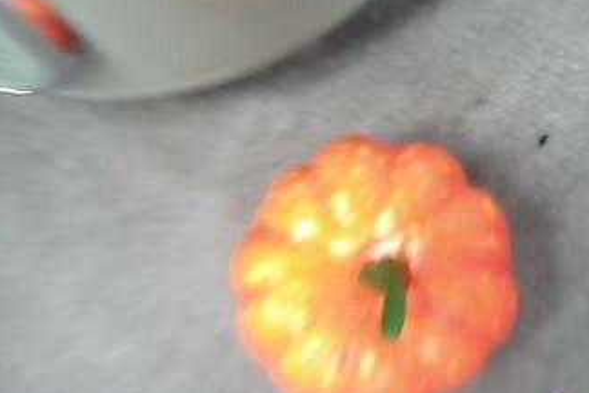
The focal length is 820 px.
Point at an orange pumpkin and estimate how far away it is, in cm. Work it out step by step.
Pixel: (375, 284)
Opposite edges: (278, 179), (468, 378)
Size in pixels = sqrt((468 - 278)**2 + (378 - 179)**2) = 275 px
Actual size ~ 7.7 cm
Distance from the camera = focal length * actual size / size in pixels = 820 * 7.7 / 275 = 23.0 cm
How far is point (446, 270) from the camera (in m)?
0.22
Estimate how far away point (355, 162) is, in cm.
22.9
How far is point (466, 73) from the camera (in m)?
0.28
